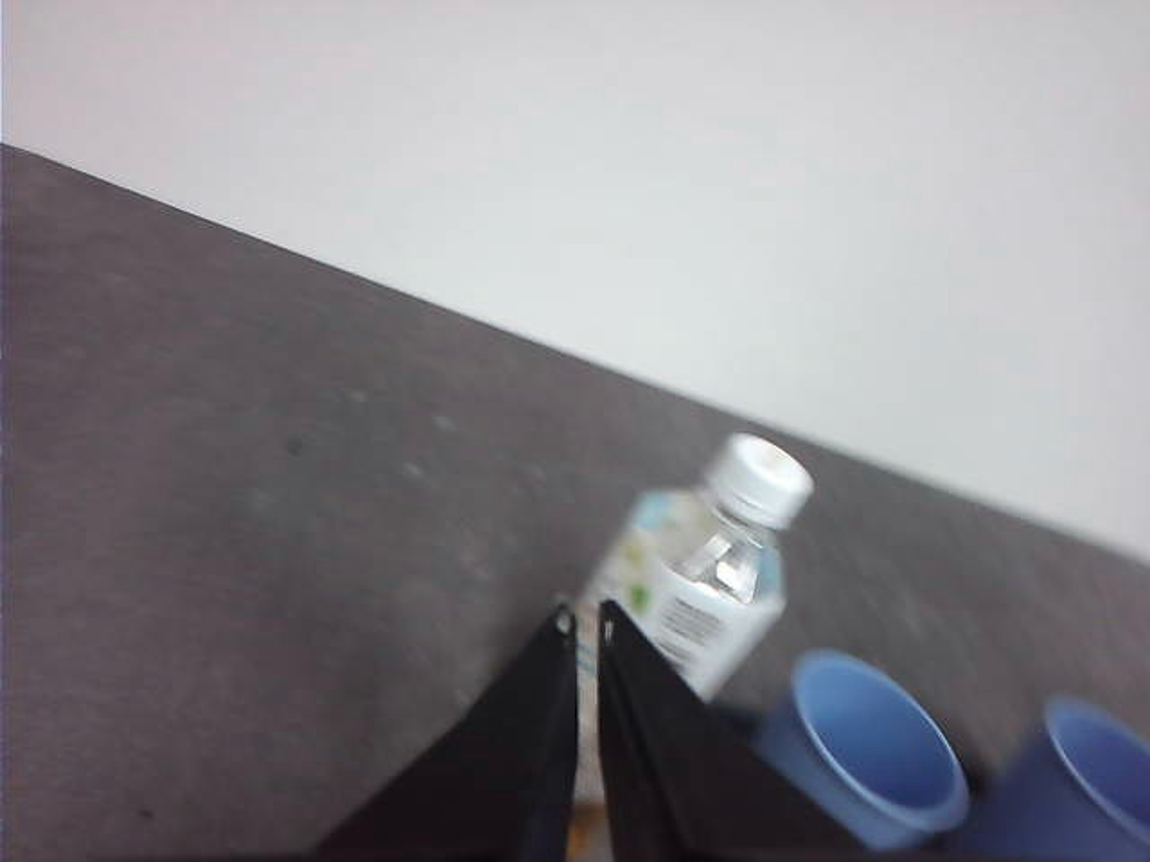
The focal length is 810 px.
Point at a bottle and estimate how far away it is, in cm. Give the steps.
Location: (692, 566)
Edge pixels: (590, 584), (734, 668)
Apparent size = sqrt((734 - 590)**2 + (668 - 584)**2) = 167 px
True size ~ 6.1 cm
Distance = focal length * true size / apparent size = 810 * 6.1 / 167 = 29.6 cm
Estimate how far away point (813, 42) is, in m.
0.642
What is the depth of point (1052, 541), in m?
0.943
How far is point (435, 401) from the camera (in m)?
0.622
